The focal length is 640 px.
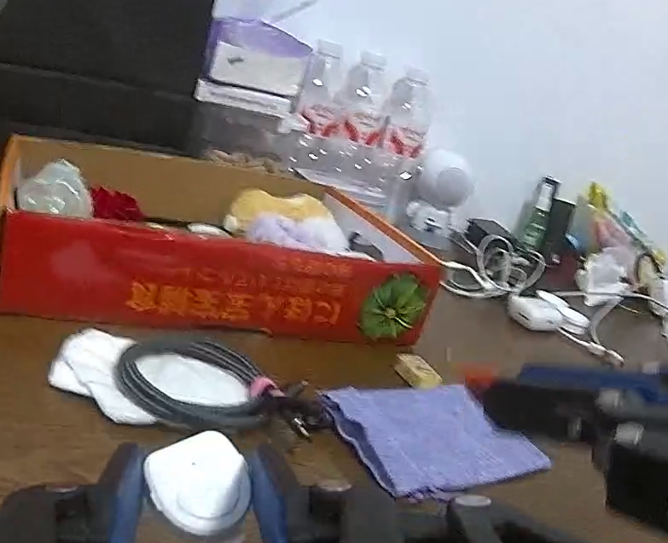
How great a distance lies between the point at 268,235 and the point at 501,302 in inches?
13.19

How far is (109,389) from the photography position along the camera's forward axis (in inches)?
12.19

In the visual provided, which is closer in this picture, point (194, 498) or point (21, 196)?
point (194, 498)

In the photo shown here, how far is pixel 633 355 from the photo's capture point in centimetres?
69.8

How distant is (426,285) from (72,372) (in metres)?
0.275

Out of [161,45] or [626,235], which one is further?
[626,235]

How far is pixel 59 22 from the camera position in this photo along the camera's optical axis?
1.946 feet

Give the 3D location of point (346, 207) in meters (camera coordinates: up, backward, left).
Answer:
(0.064, -0.637, -0.014)

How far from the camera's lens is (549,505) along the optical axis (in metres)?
0.358

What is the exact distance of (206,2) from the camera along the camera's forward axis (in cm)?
63.1

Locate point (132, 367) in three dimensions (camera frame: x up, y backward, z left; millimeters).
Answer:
(-51, -324, 106)

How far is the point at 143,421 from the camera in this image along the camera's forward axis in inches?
11.95

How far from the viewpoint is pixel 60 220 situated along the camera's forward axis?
0.353m

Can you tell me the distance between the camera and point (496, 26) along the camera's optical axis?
0.853 m

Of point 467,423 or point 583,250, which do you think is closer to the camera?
point 467,423

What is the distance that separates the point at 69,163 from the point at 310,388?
0.324 metres

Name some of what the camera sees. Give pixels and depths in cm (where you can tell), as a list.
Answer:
- coiled black cable (188, 391)
- small white case (197, 493): 13.9 cm
- black paper bag (103, 25): 60.9 cm
- purple cloth (436, 438): 37.7 cm
- red cardboard box (206, 293): 41.5 cm

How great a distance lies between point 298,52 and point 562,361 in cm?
40.9
